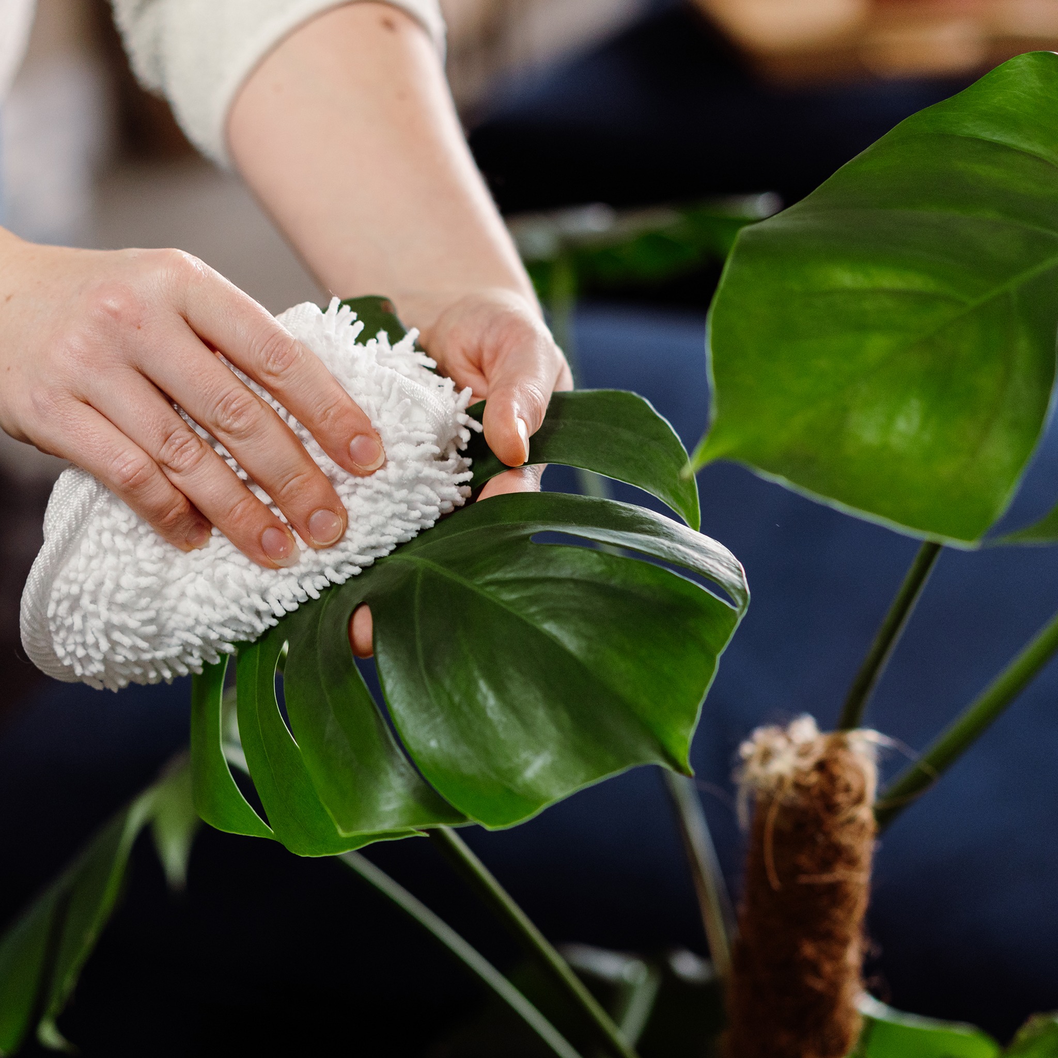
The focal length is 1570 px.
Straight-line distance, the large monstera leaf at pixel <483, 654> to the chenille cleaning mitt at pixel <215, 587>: 11.6 cm.
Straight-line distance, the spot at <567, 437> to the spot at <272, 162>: 31.8 cm.
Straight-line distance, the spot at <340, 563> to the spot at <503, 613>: 8.9 cm.
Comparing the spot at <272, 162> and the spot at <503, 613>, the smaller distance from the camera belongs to the spot at <503, 613>.
